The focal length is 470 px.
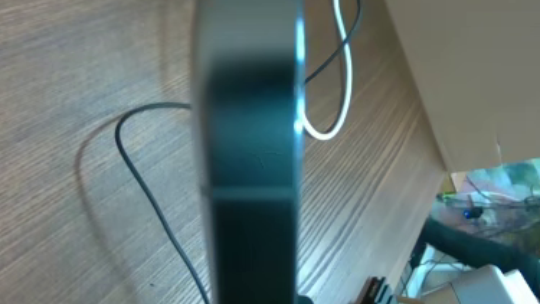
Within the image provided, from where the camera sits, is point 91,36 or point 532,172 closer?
point 91,36

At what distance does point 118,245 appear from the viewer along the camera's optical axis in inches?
15.07

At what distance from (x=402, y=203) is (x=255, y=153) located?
76.3cm

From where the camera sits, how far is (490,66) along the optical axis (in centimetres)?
80.2

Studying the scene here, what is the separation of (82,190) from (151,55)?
5.70 inches

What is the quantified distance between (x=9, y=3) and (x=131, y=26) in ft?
0.34

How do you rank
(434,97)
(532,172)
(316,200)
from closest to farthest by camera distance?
1. (316,200)
2. (434,97)
3. (532,172)

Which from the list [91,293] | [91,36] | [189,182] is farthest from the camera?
[189,182]

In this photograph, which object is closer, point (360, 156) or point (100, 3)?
point (100, 3)

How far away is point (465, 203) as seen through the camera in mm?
2317

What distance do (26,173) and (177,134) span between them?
0.14 metres

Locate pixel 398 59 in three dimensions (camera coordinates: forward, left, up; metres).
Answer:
(0.848, -0.235, 0.169)

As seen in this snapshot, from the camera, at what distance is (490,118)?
848mm

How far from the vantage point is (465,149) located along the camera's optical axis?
0.90 meters

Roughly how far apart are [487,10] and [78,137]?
26.74 inches

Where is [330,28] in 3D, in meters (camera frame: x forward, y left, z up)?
(0.691, -0.090, 0.184)

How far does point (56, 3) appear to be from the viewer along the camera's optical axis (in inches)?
14.85

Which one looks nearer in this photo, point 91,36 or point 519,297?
point 519,297

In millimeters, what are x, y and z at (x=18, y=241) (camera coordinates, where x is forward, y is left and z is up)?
(327, 174, -62)

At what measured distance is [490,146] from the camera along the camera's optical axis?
2.869ft

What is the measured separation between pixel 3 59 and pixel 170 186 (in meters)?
0.17

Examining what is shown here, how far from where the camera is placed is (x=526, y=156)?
850 millimetres

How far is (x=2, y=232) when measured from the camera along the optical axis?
1.049 feet
